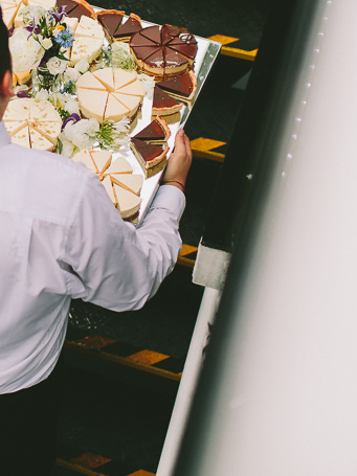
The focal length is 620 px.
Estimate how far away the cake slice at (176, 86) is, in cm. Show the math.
Edges: (156, 85), (196, 85)
Physical size ≈ 12.3 cm
Size in pixels = 196 − 156 = 40 px
Distance = focal length × physical size / size in pixels = 620 × 12.3 / 40 = 190.7 cm
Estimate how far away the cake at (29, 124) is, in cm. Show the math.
Edges: (3, 121), (62, 121)
Physical size ≈ 16.8 cm
Size in pixels = 62 − 3 = 59 px
Distance = focal length × physical size / size in pixels = 620 × 16.8 / 59 = 176.5 cm
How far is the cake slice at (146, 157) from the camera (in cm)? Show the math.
Edges: (147, 142), (147, 177)
Physical size ≈ 9.9 cm
Size in pixels = 177 − 142 = 35 px
Distance = focal length × physical size / size in pixels = 620 × 9.9 / 35 = 175.4 cm
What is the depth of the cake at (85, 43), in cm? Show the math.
Edges: (83, 15), (74, 65)
Physical size ≈ 16.0 cm
Size in pixels = √((83 − 74)² + (65 − 15)²) = 51 px
Distance = focal length × physical size / size in pixels = 620 × 16.0 / 51 = 194.5 cm
